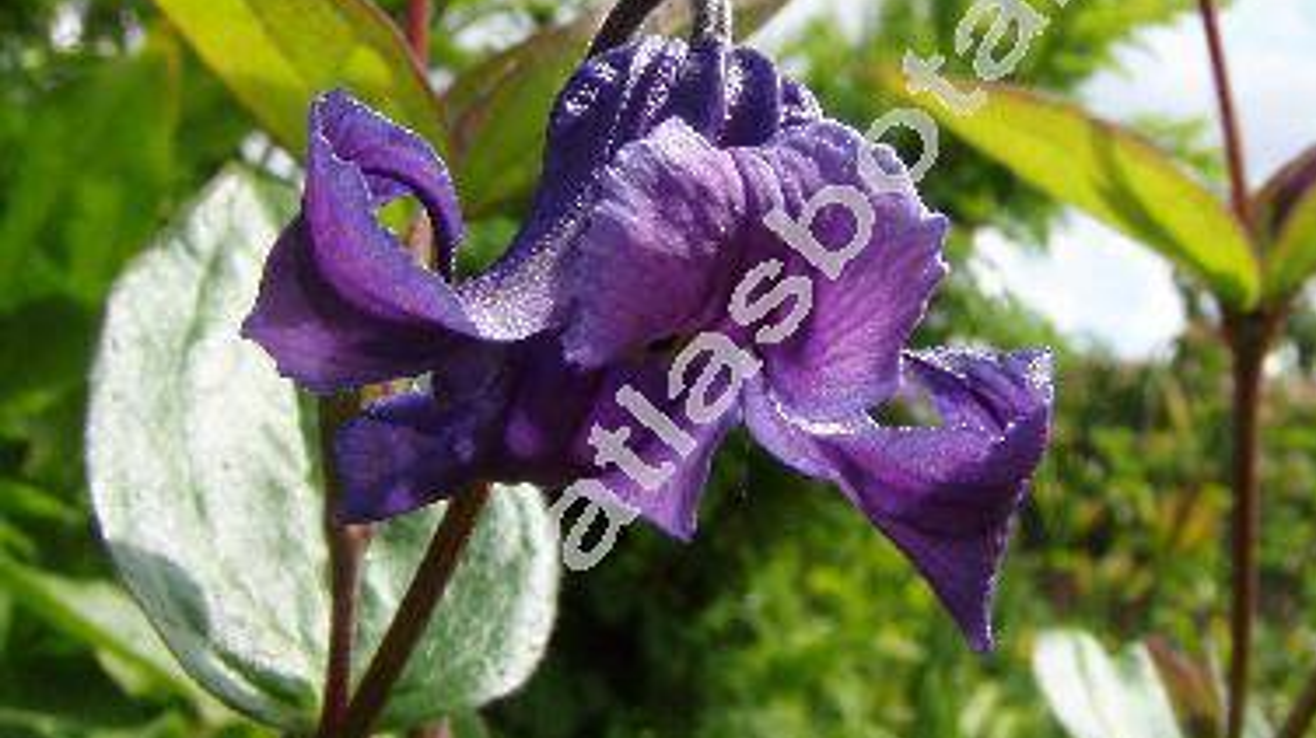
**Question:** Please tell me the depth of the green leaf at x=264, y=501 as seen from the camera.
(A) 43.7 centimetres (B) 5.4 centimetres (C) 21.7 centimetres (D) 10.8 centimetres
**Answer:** (C)

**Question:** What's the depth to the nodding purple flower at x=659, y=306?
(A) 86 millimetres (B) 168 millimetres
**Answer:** (B)

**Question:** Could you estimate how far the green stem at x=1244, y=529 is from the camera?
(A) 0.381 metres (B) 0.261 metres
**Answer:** (B)

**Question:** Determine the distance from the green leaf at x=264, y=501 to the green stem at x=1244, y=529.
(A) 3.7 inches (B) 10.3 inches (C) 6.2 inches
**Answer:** (A)

